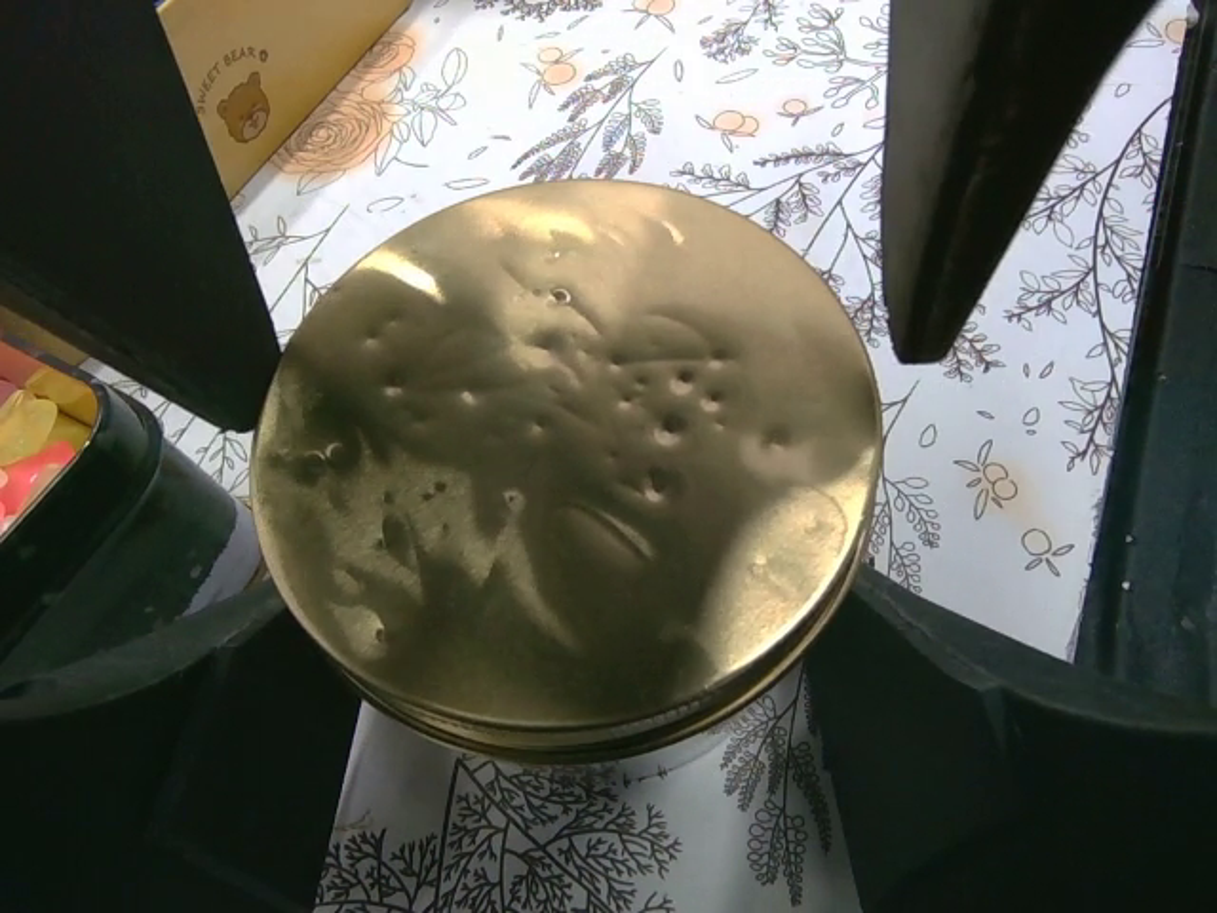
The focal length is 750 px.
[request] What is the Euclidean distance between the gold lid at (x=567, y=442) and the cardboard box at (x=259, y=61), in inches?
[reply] 7.7 inches
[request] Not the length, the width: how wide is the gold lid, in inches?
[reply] Around 3.1 inches, I'd say.
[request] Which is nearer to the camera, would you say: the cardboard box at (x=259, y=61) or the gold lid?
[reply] the gold lid
